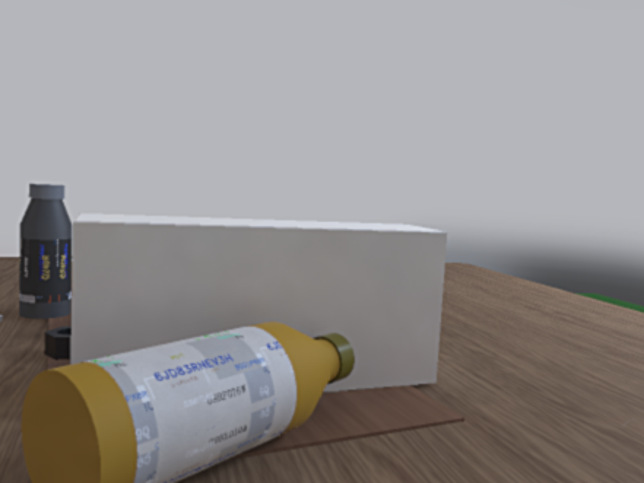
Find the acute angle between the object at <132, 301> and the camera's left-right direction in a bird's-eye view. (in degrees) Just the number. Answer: 19
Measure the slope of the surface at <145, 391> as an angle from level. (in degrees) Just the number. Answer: 44
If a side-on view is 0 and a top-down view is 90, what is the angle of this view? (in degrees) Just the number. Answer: 6
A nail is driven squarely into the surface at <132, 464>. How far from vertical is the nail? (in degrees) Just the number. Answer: 86
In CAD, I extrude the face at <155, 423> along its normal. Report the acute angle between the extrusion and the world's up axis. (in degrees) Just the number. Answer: 70
